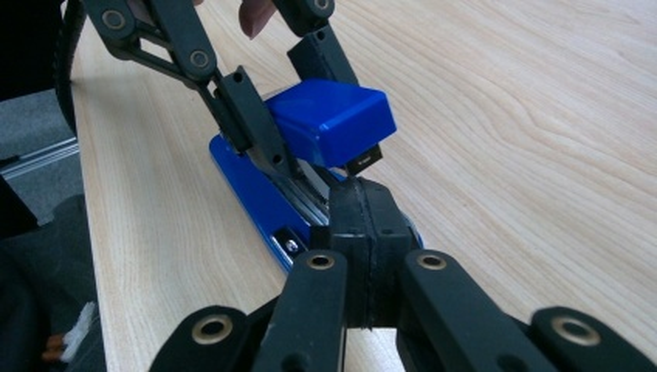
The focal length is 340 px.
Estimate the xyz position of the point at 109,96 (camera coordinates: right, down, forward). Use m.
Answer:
(-0.168, -0.068, 0.256)

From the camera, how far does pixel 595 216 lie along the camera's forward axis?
0.159m

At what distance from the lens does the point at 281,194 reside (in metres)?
0.155

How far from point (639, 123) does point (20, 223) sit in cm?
58.1

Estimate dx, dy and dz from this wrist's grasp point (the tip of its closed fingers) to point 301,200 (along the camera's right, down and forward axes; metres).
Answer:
(-0.020, 0.000, 0.034)

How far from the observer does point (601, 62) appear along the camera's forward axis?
23.5cm

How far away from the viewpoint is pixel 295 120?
3.73 inches

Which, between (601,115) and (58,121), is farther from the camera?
(58,121)

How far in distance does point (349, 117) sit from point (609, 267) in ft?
0.453

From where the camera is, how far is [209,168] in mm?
199

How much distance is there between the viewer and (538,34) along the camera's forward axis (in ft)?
0.870

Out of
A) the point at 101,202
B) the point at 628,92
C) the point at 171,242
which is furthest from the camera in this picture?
the point at 628,92

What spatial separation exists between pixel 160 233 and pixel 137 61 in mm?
100

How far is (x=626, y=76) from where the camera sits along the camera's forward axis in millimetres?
223

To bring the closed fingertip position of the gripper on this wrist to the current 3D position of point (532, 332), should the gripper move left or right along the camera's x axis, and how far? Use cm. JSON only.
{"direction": "right", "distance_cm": 2.5}

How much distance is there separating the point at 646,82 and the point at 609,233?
0.134m

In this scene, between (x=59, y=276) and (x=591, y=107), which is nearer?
(x=591, y=107)

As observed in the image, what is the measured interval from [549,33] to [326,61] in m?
0.244

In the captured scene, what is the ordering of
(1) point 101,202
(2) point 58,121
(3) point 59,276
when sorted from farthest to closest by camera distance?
(2) point 58,121
(3) point 59,276
(1) point 101,202

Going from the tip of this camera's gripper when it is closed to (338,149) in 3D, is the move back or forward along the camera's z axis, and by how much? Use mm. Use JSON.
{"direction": "back", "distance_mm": 25}

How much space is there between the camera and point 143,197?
0.619ft

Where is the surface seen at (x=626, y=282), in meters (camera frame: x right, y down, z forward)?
(0.123, 0.040, 0.138)

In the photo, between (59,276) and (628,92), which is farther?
(59,276)

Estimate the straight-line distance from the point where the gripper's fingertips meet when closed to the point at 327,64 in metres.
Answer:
0.049

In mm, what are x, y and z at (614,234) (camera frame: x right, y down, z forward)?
(130, 22, 152)

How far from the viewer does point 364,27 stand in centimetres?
29.6

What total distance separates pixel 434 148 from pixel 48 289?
275mm
